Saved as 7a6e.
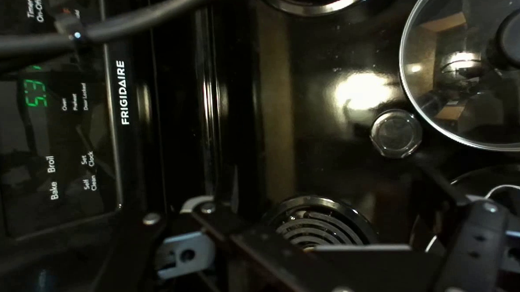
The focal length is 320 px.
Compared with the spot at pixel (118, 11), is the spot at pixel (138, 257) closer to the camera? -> Yes.
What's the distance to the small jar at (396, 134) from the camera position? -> 28.5 cm.
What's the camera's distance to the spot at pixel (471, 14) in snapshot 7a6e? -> 34.6 cm.
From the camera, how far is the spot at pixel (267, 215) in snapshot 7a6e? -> 45.9 cm.
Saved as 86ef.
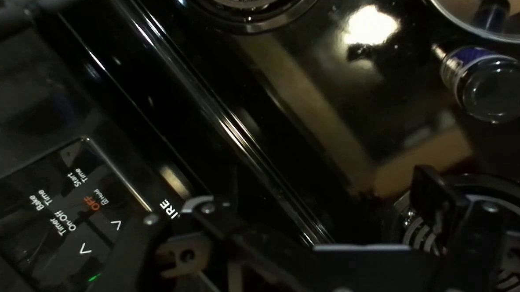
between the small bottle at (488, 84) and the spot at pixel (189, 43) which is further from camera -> The spot at pixel (189, 43).
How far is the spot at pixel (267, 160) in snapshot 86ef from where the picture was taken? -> 42.9 cm.
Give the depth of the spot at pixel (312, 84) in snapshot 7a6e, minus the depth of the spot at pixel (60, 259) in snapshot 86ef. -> 18.9 cm.
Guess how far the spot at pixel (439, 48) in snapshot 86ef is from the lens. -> 31.4 cm.
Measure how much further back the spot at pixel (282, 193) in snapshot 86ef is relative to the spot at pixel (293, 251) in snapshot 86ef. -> 34.0 cm.
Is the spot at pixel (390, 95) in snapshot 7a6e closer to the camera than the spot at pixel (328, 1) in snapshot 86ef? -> No.
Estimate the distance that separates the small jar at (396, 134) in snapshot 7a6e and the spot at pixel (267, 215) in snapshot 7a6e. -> 23.4 cm.
